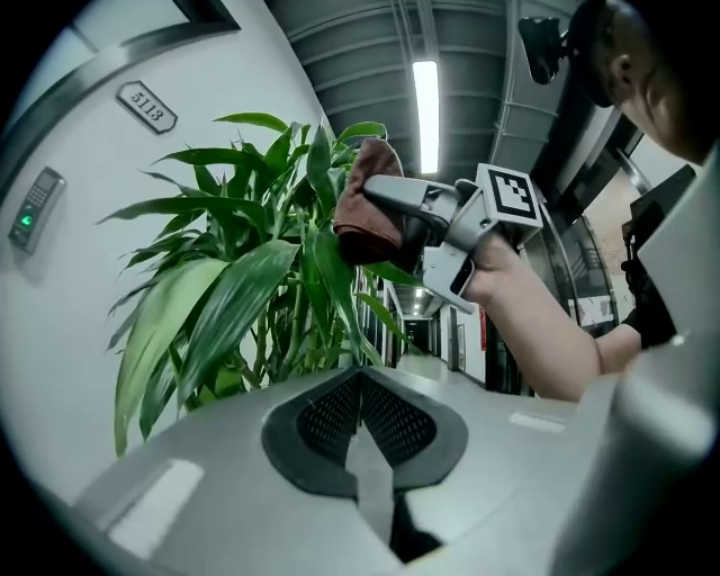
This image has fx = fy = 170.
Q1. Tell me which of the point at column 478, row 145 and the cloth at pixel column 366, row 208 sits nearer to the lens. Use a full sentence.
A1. Looking at the point at column 478, row 145 and the cloth at pixel column 366, row 208, the camera sits closer to the cloth at pixel column 366, row 208.

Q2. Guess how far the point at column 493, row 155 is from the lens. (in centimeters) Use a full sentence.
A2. The estimated depth of the point at column 493, row 155 from the camera is 125.1 centimeters.

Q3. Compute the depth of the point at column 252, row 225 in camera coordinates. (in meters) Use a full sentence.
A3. The point at column 252, row 225 has a depth from the camera of 0.247 meters.

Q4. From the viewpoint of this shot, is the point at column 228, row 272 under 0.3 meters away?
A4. Yes

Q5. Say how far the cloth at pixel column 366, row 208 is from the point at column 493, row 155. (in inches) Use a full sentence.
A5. The segment joining the cloth at pixel column 366, row 208 and the point at column 493, row 155 has a length of 85.9 inches.

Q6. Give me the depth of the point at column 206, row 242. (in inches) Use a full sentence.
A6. The z-distance from the camera to the point at column 206, row 242 is 9.5 inches.

